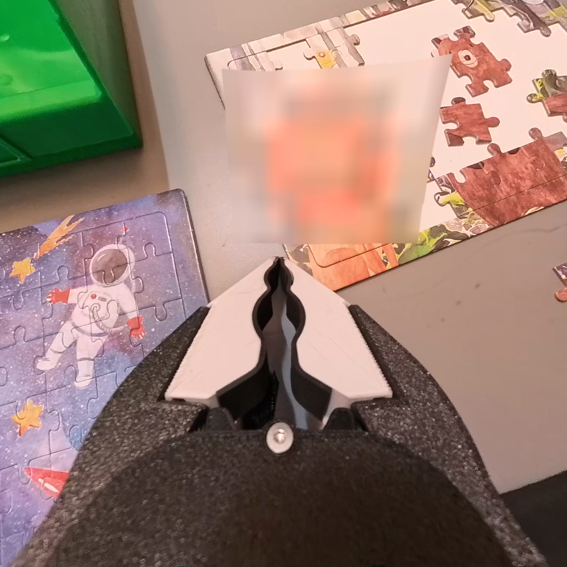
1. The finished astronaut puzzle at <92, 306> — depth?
approx. 145mm
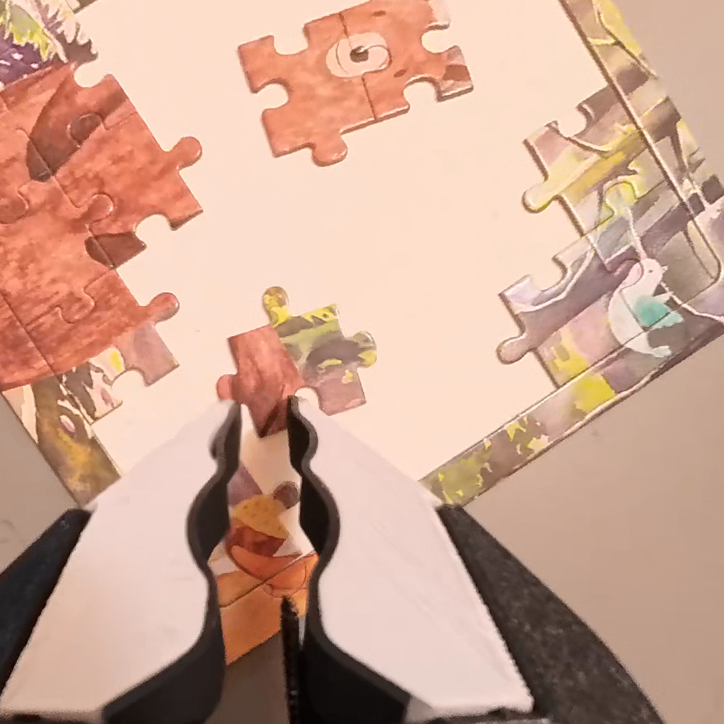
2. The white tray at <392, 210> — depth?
approx. 174mm
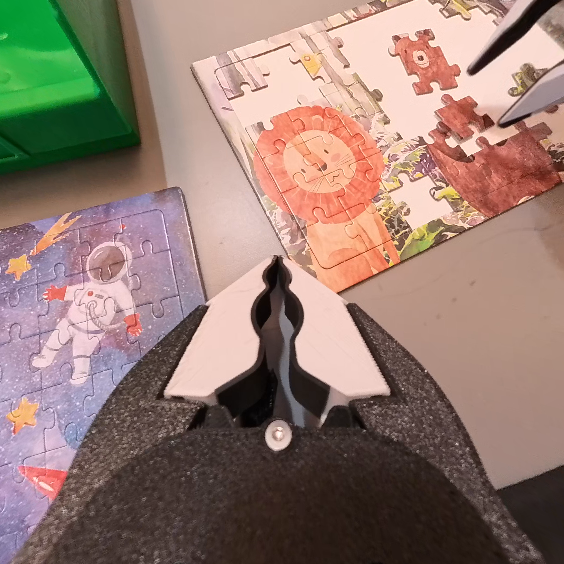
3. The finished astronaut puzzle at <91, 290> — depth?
approx. 146mm
